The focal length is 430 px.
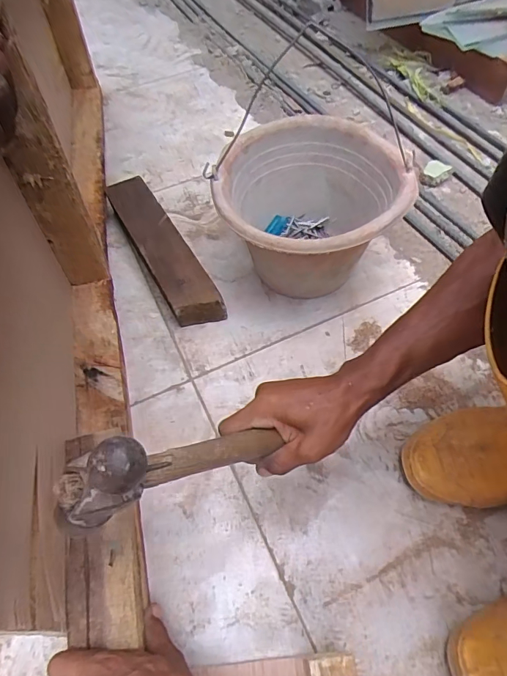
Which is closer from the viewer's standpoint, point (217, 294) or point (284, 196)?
point (217, 294)

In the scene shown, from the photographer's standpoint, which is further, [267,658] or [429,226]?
[429,226]

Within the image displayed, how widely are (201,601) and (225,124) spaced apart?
2.826ft

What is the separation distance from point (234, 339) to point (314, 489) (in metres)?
0.227

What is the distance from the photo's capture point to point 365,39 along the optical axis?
1.062m

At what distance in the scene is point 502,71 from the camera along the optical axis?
0.834 m

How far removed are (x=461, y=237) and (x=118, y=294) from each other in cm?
54.3

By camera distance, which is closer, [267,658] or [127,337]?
[267,658]

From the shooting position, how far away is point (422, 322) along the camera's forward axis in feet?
1.181

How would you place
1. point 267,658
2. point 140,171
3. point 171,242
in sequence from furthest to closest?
point 140,171 > point 171,242 > point 267,658

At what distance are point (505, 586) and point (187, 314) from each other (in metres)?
0.473

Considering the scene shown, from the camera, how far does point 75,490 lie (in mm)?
263

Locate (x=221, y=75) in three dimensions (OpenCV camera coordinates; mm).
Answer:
(-76, -630, 1026)

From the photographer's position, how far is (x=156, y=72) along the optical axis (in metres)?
1.064

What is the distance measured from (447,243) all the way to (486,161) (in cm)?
22.6

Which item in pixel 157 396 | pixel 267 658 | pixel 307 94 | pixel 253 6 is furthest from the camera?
pixel 253 6

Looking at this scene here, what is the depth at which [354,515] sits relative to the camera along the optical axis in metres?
0.466

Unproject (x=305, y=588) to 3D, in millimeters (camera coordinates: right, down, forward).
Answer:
(52, 251, 430)

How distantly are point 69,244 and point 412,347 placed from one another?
447mm

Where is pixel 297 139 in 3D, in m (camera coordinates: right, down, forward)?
(0.064, -0.284, 0.613)

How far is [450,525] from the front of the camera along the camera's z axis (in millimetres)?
454

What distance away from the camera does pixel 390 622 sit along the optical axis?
1.348 ft

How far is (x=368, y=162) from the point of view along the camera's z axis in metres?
0.588
